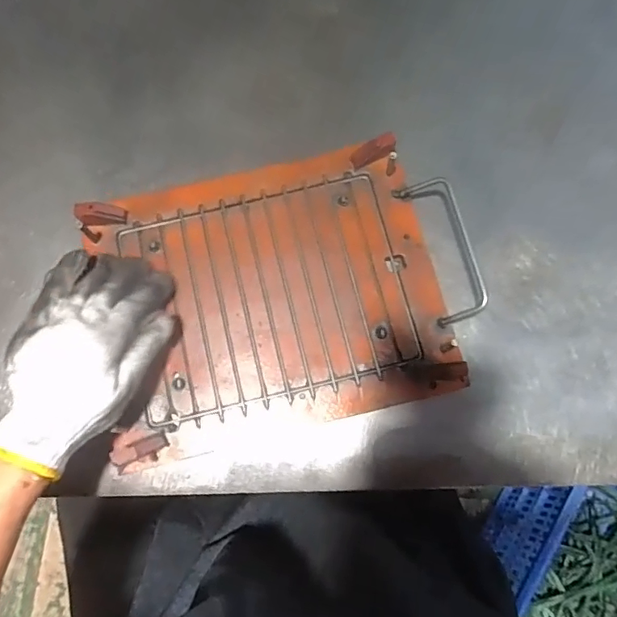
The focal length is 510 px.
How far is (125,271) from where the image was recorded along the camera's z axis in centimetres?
45.0

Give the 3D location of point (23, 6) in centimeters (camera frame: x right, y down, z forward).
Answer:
(-30.9, -32.7, 55.4)

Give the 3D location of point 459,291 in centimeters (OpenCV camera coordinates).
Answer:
(13.8, -1.5, 46.8)

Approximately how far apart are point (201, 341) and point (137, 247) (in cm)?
10.9

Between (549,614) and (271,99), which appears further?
(549,614)

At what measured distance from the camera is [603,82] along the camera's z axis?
1.732ft

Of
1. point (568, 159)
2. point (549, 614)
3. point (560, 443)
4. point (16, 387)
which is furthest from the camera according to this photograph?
point (549, 614)

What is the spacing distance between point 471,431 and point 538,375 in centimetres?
7.8

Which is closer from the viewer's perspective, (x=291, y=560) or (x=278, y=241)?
(x=291, y=560)

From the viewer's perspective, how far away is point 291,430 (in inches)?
17.34

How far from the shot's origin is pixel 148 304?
423mm

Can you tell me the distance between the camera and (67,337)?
1.244 ft

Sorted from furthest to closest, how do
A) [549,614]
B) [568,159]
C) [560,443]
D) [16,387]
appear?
[549,614], [568,159], [560,443], [16,387]

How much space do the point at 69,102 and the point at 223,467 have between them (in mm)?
391

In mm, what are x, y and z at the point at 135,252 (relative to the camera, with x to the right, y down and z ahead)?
(-160, -52, 473)

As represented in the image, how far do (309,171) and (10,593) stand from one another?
1.088m

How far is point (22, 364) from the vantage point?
375 mm

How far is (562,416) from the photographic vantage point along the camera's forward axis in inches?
17.41

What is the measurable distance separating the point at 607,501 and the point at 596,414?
2.497 ft

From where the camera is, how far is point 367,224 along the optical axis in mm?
474

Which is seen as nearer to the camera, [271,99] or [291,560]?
[291,560]

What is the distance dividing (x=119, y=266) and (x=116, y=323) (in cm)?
8.0

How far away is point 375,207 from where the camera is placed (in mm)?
477
